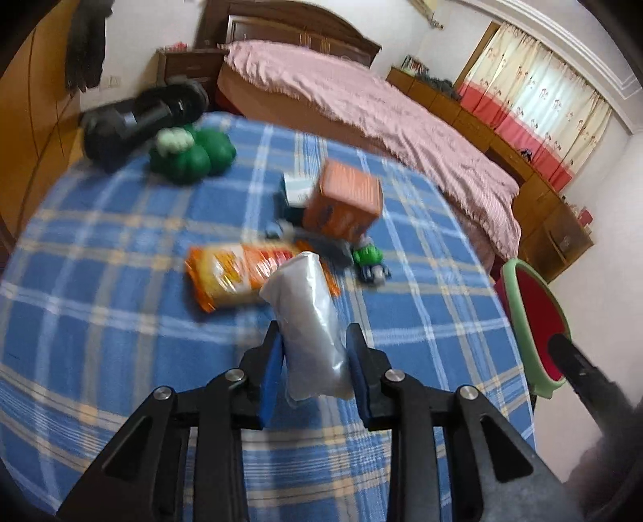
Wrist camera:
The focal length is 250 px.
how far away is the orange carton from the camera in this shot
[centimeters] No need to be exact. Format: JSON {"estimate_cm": 17}
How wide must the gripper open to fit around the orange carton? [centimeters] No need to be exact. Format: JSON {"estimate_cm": 5}
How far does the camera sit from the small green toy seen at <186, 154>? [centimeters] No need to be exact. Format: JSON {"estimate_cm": 19}
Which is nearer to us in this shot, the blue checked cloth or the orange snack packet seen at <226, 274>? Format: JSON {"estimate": "orange snack packet"}
